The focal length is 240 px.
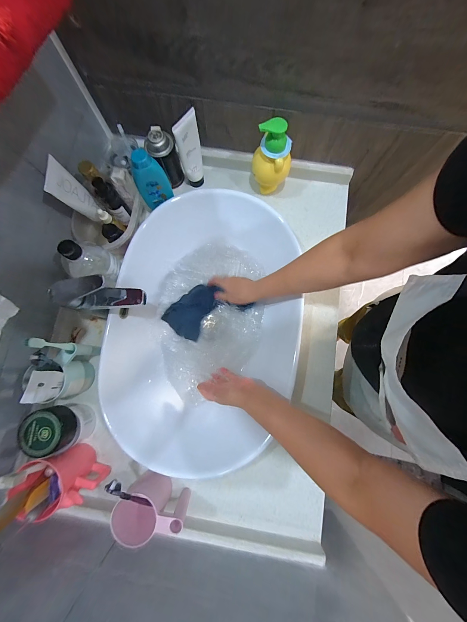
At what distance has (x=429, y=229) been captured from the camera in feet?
0.765

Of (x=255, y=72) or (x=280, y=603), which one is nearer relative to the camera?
(x=280, y=603)

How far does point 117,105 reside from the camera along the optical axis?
51.1 centimetres

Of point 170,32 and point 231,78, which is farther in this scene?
point 231,78

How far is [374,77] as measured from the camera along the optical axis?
15.00 inches

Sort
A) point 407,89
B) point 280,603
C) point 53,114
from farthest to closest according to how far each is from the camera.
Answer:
point 53,114, point 407,89, point 280,603

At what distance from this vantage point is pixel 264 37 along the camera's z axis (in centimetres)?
35.8

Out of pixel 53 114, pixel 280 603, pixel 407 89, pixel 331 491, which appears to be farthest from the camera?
pixel 53 114

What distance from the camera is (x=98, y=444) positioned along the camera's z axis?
1.644 feet

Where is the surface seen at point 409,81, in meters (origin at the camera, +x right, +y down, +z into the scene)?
(0.277, -0.362, 0.376)

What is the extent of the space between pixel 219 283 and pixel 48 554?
1.768ft

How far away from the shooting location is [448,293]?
22.4 cm

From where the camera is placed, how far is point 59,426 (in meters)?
0.408

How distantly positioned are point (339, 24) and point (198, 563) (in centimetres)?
82.5

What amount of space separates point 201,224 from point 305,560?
0.692m

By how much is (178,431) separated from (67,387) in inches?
8.74

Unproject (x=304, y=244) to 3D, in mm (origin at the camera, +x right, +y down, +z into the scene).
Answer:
(170, -159, 572)

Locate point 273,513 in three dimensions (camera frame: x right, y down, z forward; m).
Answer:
(0.080, 0.402, 0.474)

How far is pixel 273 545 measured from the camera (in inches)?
17.27

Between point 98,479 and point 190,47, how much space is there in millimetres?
760

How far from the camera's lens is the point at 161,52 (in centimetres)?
39.5

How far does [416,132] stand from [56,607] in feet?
3.016
